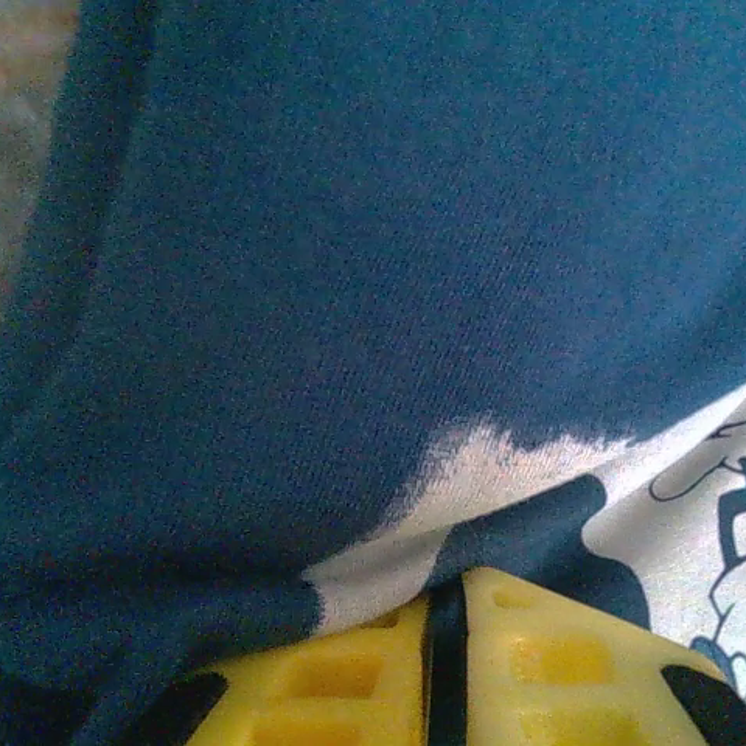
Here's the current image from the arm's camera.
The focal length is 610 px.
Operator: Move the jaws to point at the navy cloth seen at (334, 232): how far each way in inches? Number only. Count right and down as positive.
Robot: -0.5, -2.2
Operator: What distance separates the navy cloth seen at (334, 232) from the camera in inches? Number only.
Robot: 2.8
